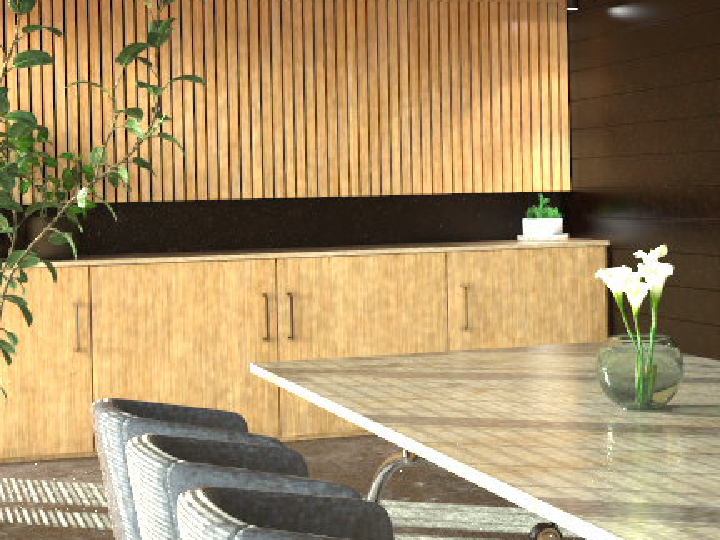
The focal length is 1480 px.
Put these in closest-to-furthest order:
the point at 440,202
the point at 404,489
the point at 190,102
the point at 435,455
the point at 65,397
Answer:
the point at 435,455, the point at 404,489, the point at 65,397, the point at 190,102, the point at 440,202

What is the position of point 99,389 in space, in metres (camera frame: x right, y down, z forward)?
(-1.69, 0.77, 9.64)

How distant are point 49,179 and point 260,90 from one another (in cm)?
169

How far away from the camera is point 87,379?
31.5ft

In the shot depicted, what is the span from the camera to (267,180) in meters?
10.5

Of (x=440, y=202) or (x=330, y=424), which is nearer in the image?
(x=330, y=424)

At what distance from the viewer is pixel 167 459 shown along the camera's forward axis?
14.1 feet

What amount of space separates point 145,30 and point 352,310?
247 centimetres

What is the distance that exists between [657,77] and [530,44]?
1464mm

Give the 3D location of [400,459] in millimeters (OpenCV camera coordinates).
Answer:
(168, 771, 6078)

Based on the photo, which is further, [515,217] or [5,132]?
[515,217]

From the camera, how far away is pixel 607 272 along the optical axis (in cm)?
502

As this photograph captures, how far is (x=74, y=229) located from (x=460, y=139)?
9.75 ft

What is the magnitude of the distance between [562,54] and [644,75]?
1.23 meters

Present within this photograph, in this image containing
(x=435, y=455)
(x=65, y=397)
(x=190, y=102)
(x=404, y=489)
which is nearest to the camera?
(x=435, y=455)

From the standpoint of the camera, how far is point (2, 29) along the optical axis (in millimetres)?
9936

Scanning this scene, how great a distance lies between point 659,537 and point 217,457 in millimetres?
1987

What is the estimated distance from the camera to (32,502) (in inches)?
326

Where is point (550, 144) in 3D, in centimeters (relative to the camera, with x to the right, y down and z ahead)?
(145, -96, 1118)

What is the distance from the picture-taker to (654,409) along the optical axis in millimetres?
4944

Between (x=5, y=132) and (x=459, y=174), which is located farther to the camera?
(x=459, y=174)

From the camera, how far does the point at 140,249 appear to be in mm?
10479

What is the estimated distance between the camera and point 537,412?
16.3ft
